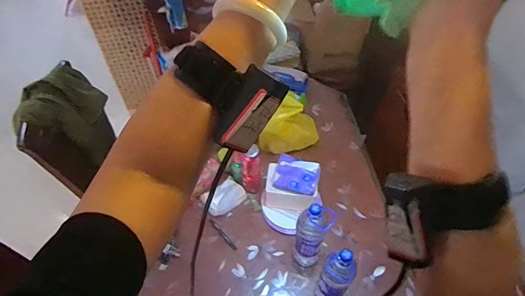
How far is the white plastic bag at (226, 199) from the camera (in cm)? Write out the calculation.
Edges: (208, 212), (244, 188)
Actual size across the view ≈ 14.8 cm
Size in pixels = √((244 − 208)² + (212 − 188)²) = 43 px
Focal length ≈ 370 px
Depth = focal length × actual size ÷ size in pixels = 370 × 14.8 ÷ 43 = 127.3 cm
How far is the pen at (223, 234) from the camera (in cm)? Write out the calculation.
Edges: (209, 220), (236, 249)
Actual size across the view ≈ 13.9 cm
Size in pixels = √((236 − 209)² + (249 − 220)²) = 40 px
Depth = focal length × actual size ÷ size in pixels = 370 × 13.9 ÷ 40 = 128.6 cm
